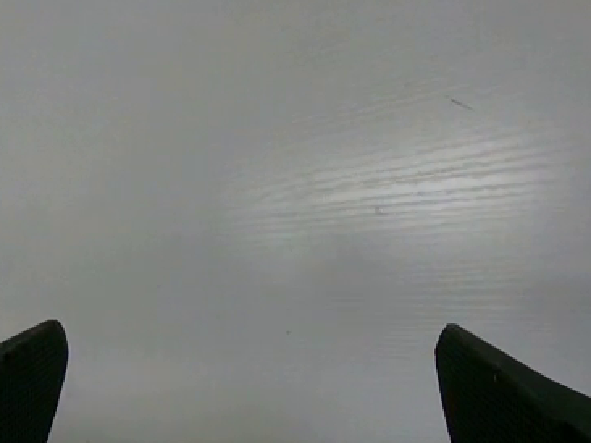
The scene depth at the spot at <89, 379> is 49 cm.
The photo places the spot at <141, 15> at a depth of 44 cm.
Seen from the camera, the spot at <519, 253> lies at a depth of 32 cm.
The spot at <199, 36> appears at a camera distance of 42 cm.
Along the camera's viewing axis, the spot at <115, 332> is 47 cm out.
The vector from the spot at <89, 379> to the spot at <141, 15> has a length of 28 cm.
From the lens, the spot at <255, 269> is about 40 cm away.
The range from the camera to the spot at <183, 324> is 43 cm.
